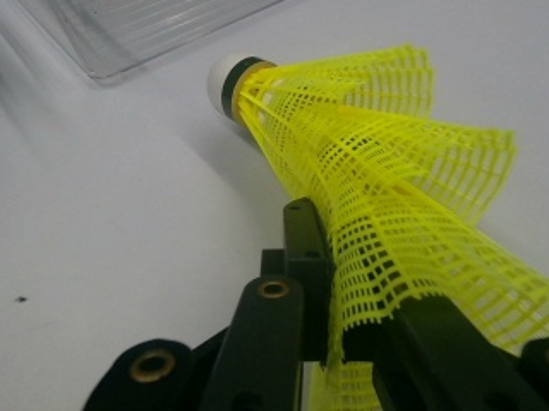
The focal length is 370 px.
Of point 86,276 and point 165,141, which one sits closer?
point 86,276

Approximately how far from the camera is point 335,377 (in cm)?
7.7

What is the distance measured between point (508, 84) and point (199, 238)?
167mm

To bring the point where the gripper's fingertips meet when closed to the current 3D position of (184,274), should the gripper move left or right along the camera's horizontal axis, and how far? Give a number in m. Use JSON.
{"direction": "left", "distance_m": 0.044}

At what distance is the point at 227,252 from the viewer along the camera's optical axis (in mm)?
132

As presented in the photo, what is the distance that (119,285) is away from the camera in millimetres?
126

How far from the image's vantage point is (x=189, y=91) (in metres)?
0.186

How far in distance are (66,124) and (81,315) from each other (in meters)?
0.098

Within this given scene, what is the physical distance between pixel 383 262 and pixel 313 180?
3.5 cm

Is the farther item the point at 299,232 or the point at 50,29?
the point at 50,29

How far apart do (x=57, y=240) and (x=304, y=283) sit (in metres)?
0.105

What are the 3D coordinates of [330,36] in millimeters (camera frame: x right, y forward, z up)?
(32, 210, 96)

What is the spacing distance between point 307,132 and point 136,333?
0.081 meters

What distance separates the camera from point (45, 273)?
5.12 inches

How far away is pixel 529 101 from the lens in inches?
6.76

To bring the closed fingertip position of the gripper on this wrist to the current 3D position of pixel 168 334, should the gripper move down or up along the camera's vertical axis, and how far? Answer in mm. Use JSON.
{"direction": "down", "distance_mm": 31}

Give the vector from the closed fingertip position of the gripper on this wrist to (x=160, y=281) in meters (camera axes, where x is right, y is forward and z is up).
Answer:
(-0.051, 0.014, -0.017)

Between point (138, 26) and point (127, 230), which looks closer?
point (127, 230)

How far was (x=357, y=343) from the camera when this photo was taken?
70 millimetres

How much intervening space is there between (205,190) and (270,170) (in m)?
0.028

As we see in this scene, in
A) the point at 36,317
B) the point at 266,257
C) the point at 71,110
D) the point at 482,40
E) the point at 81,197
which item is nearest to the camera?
the point at 266,257

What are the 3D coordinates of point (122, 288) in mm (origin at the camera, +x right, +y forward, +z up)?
(-51, 126, -28)

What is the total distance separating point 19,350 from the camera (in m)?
0.115

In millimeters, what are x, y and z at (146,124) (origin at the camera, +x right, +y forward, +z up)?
(-59, 173, 37)

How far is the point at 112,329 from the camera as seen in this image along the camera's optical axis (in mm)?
117

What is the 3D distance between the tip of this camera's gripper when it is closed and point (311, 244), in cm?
3.1

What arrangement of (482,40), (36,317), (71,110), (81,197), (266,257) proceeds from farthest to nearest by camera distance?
(482,40) → (71,110) → (81,197) → (36,317) → (266,257)
